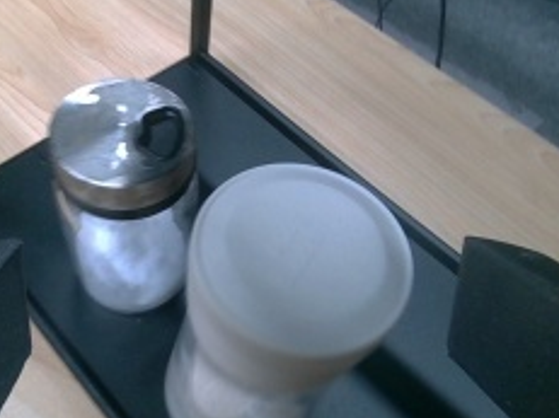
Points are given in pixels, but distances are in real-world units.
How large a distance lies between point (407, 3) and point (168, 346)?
160.4cm

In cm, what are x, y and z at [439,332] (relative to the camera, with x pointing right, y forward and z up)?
(7.9, 28.0, -6.3)

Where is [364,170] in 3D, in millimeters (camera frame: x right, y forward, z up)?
(52, 350, 24)

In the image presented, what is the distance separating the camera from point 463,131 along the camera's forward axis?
0.385 m

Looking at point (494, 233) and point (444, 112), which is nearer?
point (494, 233)

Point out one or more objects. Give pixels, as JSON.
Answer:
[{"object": "silver metal lid", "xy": [129, 194]}, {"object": "white-lidded frosted plastic jar", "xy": [279, 305]}]

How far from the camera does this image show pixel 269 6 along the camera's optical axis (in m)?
0.431

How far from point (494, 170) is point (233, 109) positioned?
0.568ft

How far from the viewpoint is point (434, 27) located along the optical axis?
62.96 inches

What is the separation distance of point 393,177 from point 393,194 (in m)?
0.014

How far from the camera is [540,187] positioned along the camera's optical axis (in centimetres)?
36.6

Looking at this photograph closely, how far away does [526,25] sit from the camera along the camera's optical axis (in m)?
1.659

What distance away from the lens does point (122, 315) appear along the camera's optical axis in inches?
9.86

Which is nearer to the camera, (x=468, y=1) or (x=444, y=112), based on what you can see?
(x=444, y=112)

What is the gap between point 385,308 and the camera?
13.7 centimetres

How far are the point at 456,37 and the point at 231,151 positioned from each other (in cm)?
142.6

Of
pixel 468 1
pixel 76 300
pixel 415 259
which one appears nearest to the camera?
pixel 76 300

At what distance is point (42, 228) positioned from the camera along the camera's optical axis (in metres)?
0.269
